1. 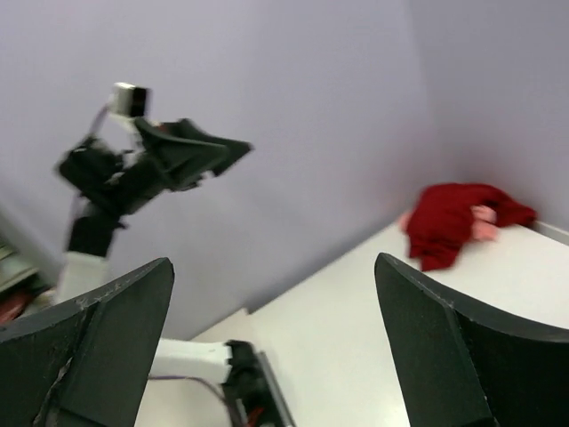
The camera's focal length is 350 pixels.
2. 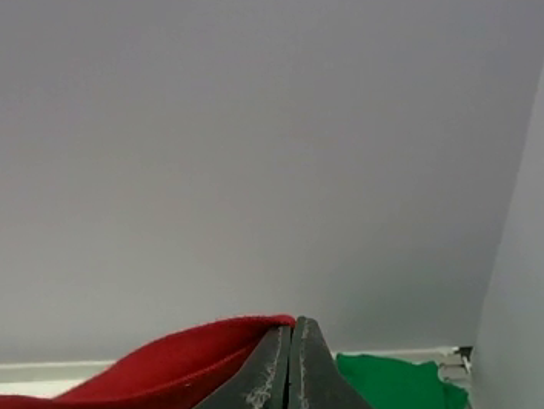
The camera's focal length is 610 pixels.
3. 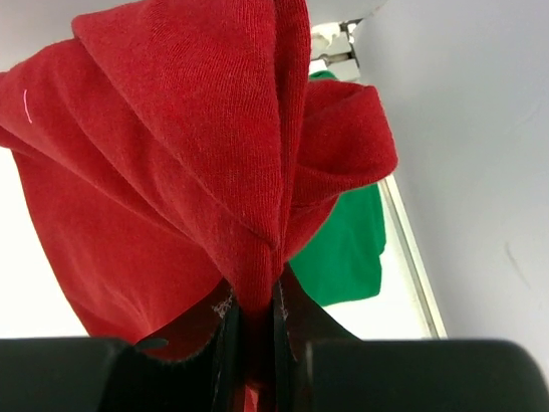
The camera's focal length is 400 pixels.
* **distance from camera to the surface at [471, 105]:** 329 mm
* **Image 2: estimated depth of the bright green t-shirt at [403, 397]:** 826 mm
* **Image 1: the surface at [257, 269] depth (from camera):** 989 mm
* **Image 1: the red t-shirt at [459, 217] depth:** 805 mm
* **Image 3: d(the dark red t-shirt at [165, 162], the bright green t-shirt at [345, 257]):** 225 mm
